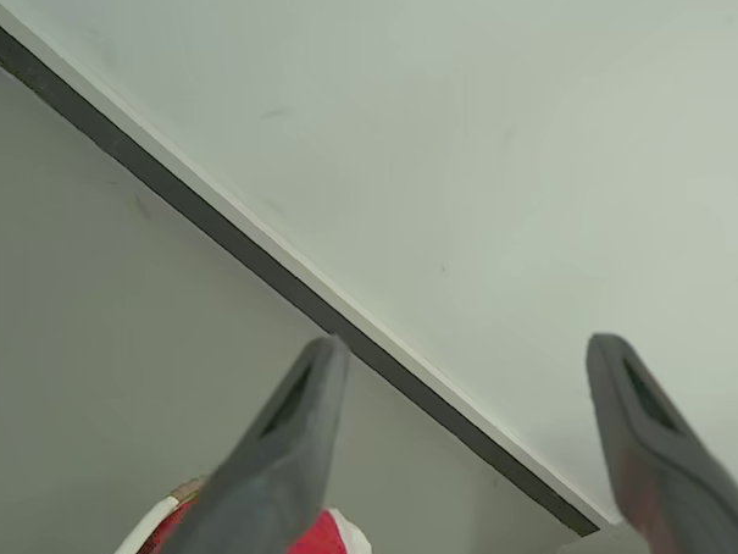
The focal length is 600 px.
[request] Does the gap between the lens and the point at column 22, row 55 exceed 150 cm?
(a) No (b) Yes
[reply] a
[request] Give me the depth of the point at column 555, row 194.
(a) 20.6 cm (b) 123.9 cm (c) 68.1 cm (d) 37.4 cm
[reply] c
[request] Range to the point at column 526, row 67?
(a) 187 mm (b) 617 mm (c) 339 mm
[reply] b
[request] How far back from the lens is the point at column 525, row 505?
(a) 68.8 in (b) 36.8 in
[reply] b
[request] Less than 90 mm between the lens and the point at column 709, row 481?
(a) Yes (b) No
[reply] a
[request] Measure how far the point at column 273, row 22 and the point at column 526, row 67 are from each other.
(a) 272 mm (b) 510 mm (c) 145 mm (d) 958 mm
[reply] a
